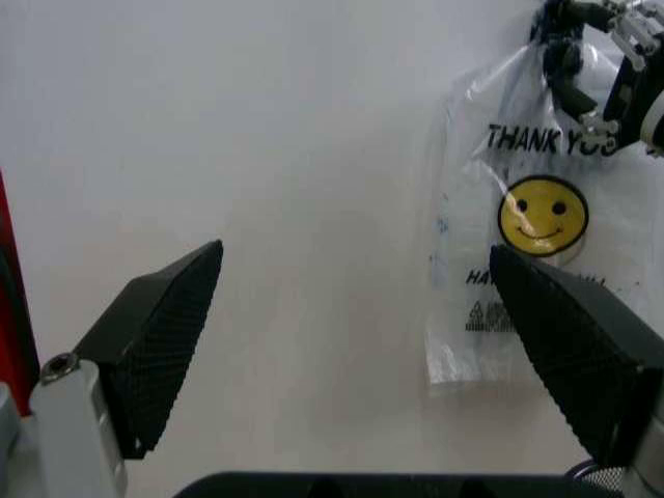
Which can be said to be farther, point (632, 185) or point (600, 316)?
point (632, 185)

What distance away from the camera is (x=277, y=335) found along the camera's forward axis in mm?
526

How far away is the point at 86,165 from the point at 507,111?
0.588 meters

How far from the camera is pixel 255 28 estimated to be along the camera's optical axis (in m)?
0.450

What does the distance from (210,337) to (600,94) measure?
601 millimetres

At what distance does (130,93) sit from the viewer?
0.464 m

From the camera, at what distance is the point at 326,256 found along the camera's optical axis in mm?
504

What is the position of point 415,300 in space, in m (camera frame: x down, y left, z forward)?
(0.057, -0.131, 0.516)

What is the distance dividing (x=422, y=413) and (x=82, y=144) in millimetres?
601

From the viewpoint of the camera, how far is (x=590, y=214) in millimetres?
456

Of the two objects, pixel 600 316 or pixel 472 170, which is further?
pixel 472 170

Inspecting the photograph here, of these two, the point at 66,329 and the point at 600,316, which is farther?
the point at 66,329

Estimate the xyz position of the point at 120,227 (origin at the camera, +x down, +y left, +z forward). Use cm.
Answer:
(-2.6, 31.3, 49.8)

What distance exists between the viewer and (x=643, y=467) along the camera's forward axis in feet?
0.242

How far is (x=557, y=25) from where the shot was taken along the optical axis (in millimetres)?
424

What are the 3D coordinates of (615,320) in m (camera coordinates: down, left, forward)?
(0.012, -0.068, 0.080)

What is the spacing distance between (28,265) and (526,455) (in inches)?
32.74

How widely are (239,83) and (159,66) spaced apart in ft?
0.364

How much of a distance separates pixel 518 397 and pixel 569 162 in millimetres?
283

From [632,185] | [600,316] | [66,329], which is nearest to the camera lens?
[600,316]

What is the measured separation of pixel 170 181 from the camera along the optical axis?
0.485 meters

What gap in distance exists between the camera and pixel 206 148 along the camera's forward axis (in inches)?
18.78

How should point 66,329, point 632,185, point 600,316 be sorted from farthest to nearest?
point 66,329
point 632,185
point 600,316
